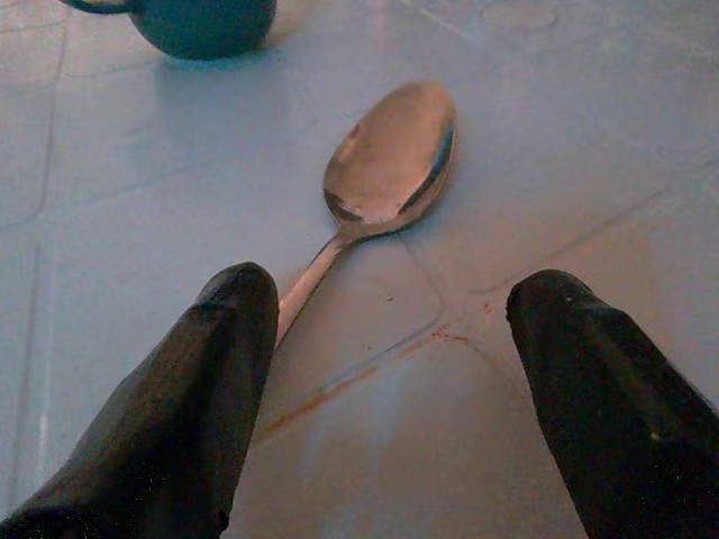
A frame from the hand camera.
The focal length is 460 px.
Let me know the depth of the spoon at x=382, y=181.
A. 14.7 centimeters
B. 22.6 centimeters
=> A. 14.7 centimeters
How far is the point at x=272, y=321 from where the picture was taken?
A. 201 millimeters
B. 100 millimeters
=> B. 100 millimeters
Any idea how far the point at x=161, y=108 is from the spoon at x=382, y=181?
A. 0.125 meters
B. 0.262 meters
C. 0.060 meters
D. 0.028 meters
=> A. 0.125 meters
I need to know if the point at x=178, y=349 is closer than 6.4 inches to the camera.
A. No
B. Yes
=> B. Yes
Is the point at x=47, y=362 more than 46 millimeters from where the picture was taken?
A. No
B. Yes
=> B. Yes
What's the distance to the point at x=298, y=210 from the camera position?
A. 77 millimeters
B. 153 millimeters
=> B. 153 millimeters
